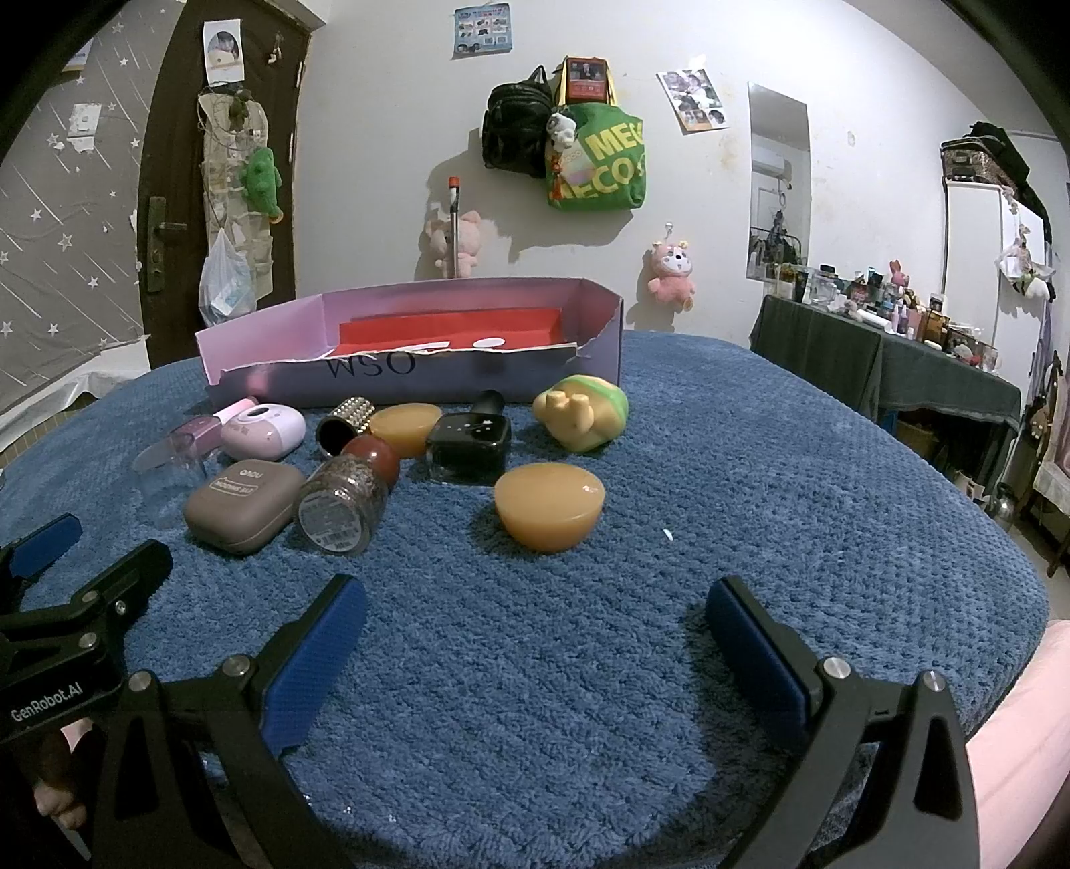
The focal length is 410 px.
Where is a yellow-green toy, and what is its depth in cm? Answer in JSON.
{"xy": [585, 412], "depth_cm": 18.0}
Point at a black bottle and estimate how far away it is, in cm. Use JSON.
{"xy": [466, 444], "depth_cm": 16.5}
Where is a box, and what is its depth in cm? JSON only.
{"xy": [251, 366], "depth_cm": 22.2}
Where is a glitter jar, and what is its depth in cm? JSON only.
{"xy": [340, 502], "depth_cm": 12.2}
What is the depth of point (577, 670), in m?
0.093
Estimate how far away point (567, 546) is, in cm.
13.2
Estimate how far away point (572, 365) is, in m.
0.238
